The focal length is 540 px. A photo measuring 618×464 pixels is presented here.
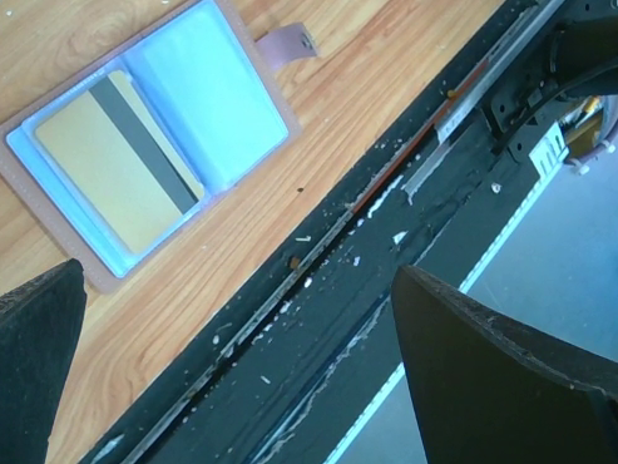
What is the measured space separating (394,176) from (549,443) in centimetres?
33.9

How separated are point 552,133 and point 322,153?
25.6 cm

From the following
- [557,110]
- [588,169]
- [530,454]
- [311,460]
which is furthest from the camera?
[588,169]

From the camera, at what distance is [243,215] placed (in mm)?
337

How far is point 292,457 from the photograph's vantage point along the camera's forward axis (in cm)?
38.9

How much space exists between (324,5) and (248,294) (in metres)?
0.192

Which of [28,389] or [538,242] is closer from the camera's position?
[28,389]

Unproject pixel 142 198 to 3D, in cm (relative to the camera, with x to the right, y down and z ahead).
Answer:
(-9.1, -1.8, 28.6)

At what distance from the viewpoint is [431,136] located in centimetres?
42.6

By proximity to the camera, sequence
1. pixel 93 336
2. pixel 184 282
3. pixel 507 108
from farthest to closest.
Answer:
pixel 507 108 → pixel 184 282 → pixel 93 336

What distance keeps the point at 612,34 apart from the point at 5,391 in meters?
0.480

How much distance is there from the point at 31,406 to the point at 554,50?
484 mm

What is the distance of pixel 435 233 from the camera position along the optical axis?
440 millimetres

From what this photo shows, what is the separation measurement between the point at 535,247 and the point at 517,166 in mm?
86

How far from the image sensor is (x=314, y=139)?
35.9cm

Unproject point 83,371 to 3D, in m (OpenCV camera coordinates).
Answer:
(-0.126, 0.078, 0.293)

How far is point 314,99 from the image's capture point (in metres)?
0.354

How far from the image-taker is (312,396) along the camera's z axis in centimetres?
38.7

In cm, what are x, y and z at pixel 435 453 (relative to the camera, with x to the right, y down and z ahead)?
(2.7, 4.8, 12.2)

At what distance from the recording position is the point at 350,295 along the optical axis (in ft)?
1.312

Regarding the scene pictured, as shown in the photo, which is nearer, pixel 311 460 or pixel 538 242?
pixel 311 460

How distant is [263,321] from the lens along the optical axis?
1.202 feet

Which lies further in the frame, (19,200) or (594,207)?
(594,207)
